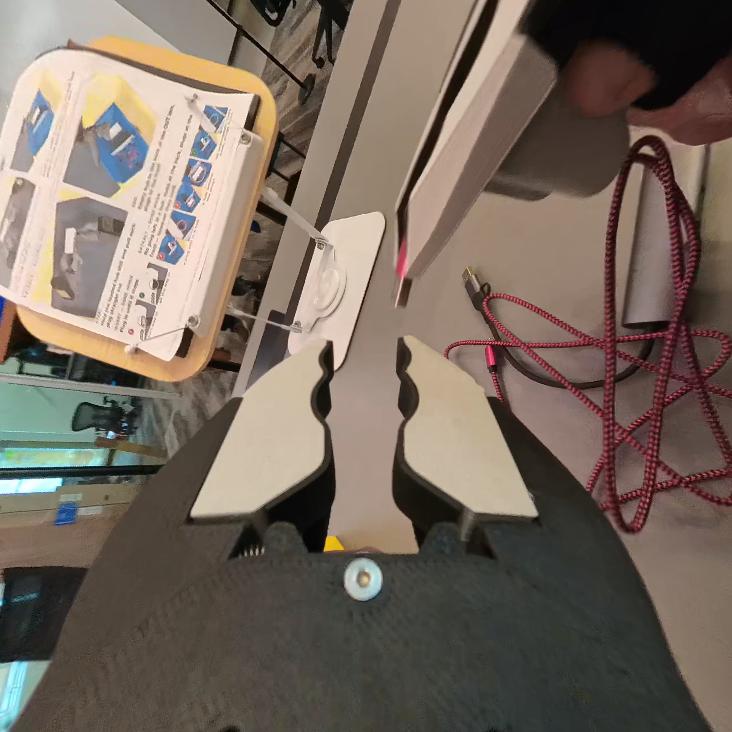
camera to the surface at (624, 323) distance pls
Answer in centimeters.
19.1 cm.
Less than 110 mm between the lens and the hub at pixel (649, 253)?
No.
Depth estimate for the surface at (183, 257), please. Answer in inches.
12.8 in.
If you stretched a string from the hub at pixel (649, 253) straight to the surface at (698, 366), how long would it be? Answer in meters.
0.073 m.
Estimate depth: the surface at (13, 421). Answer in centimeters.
416.4 cm.
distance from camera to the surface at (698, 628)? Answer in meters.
0.154 m.
